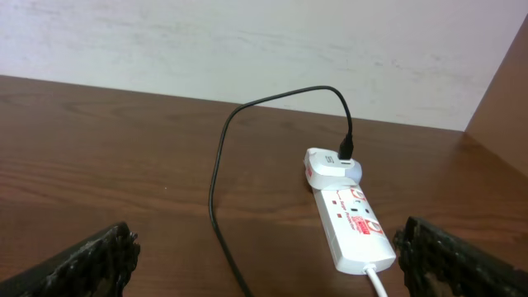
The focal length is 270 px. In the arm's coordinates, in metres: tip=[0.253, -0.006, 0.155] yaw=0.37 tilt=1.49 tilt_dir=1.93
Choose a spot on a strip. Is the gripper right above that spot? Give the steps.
Strip: at (351, 222)
Where the gripper would land: below the picture
Error right in the picture ≈ 0.114 m
Error up in the picture ≈ 0.154 m
Picture right, in the arm's axes = (cos(yaw), sin(yaw)) = (cos(0.37), sin(0.37)) = (0.932, 0.362)
Picture up, in the arm's axes = (-sin(yaw), cos(yaw)) = (-0.362, 0.932)
Move = error right × picture right + error up × picture up = 0.114 × (0.932, 0.362) + 0.154 × (-0.362, 0.932) = (0.051, 0.185) m
New position = tip + move = (0.253, -0.006) + (0.051, 0.185) = (0.304, 0.179) m
Length of the move = √(0.051² + 0.185²) = 0.192 m
Lined up (within 0.02 m)? 0.192 ≥ 0.02, so no
